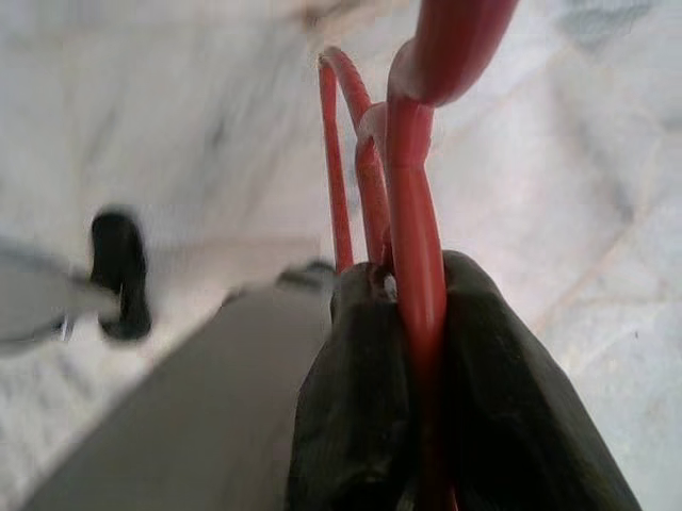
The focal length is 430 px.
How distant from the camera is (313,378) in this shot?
61mm

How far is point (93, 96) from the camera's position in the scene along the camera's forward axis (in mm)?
611

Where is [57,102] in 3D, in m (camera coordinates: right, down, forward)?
(-0.415, -0.208, 0.613)

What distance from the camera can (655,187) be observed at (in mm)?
612

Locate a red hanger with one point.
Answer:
[410,192]

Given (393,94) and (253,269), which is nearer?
(393,94)

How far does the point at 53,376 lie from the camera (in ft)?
2.068

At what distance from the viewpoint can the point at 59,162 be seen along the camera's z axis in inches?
24.31

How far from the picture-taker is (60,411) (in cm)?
63.4

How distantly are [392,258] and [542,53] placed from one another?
2.138ft

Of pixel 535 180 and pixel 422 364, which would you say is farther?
pixel 535 180

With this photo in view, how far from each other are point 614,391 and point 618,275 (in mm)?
173

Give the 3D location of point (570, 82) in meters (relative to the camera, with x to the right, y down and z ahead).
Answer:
(0.322, -0.234, 0.606)

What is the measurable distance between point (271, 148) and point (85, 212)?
28.7 cm

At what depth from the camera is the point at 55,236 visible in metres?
0.623

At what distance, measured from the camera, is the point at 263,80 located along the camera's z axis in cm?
60.7

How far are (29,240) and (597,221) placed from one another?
32.72 inches

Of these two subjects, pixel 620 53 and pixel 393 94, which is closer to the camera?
pixel 393 94
